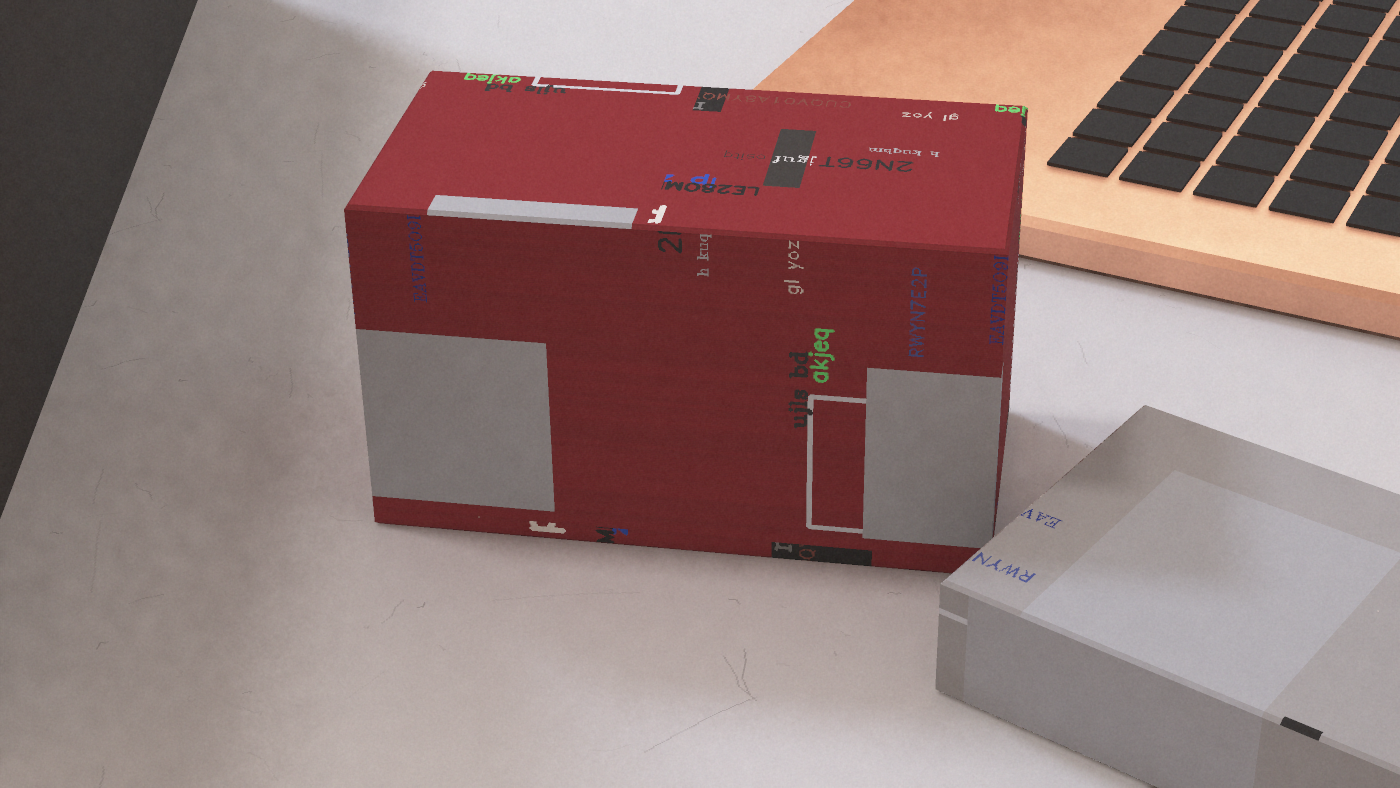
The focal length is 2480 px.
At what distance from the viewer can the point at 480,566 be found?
19.81 inches

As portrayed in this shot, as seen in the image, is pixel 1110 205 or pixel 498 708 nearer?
pixel 498 708

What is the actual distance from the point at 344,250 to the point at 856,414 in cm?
18.5

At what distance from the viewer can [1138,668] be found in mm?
433

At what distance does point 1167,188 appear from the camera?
24.21 inches

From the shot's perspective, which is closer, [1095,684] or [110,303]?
[1095,684]

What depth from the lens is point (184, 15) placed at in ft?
2.410

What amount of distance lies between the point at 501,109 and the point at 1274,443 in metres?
0.181

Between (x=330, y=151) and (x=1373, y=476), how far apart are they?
291 millimetres

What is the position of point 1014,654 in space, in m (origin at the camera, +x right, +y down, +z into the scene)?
(0.057, 0.047, 0.450)

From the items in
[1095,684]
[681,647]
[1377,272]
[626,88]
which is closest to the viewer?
[1095,684]

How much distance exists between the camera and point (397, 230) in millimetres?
478

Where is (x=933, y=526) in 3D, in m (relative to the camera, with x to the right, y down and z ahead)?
(0.046, 0.026, 0.493)

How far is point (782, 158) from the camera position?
492 millimetres

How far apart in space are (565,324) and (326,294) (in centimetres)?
13.4

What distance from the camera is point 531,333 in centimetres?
48.5

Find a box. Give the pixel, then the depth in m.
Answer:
(691, 317), 0.477 m

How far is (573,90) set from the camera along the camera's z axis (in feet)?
1.707
